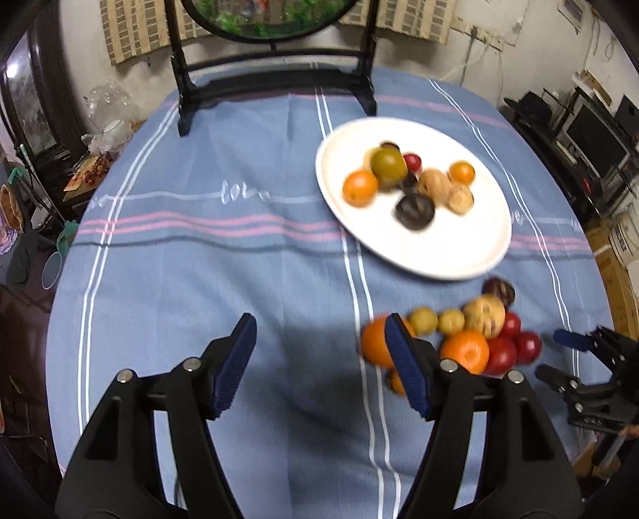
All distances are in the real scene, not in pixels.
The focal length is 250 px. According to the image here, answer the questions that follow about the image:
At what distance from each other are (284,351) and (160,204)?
22.5 centimetres

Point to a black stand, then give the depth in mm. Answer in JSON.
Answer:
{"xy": [276, 80], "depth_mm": 364}

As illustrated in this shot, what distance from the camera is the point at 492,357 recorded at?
6.42 inches

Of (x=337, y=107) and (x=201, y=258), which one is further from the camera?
(x=337, y=107)

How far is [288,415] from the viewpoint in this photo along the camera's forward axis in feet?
0.530

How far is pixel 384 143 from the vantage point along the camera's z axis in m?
0.290

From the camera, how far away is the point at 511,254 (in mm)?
248

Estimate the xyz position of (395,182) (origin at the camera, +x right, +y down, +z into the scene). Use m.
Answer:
(0.080, -0.075, 0.244)

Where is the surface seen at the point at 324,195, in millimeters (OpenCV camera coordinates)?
(5, -55, 231)

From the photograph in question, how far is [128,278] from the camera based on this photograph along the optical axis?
0.205 metres

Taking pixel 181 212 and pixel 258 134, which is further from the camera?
pixel 258 134

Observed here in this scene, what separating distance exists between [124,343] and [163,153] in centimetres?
28.2

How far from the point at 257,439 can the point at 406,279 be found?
0.199 metres

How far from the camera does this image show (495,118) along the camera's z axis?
426 millimetres

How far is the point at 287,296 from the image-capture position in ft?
0.699

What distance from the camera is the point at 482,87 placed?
83.8 centimetres

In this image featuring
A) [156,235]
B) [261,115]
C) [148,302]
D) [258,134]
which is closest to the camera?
[148,302]

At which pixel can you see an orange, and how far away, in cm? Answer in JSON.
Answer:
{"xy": [374, 343], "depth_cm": 17.3}

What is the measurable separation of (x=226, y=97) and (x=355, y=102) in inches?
9.94

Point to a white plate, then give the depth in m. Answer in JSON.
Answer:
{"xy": [439, 256], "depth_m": 0.237}
